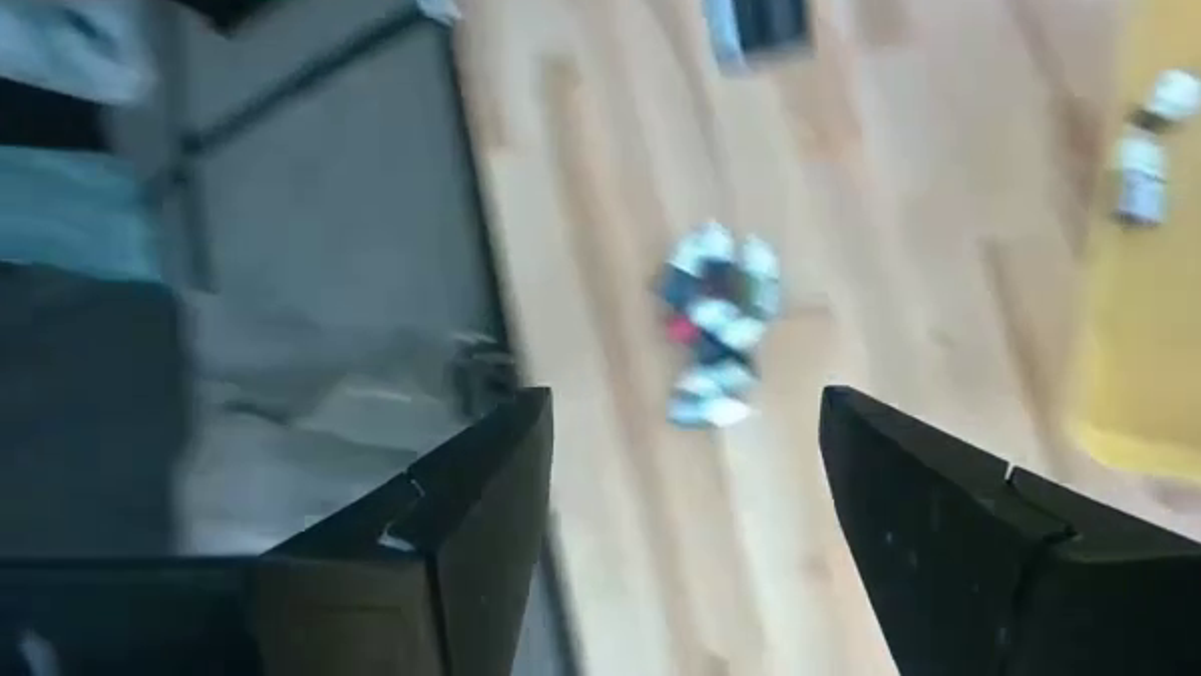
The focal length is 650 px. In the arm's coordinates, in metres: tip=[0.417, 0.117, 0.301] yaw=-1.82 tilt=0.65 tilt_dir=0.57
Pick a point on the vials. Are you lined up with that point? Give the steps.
Vials: at (716, 325)
Where the gripper would land if it went straight down: (912, 374)
Gap right in the picture ≈ -0.114 m
Gap up in the picture ≈ 0.029 m
Picture right, in the arm's axes = (cos(yaw), sin(yaw)) = (cos(-1.82), sin(-1.82)) = (-0.247, -0.969)
Picture up, in the arm's axes = (-sin(yaw), cos(yaw)) = (0.969, -0.247)
Move = gap right * picture right + gap up * picture up = -0.114 * (-0.247, -0.969) + 0.029 * (0.969, -0.247) = (0.056, 0.103) m
New position = tip + move = (0.417, 0.117) + (0.056, 0.103) = (0.473, 0.220) m
Distance to move = sqrt(0.056^2 + 0.103^2) = 0.117 m
Lined up (within 0.02 m)? 0.117 >= 0.02, so no
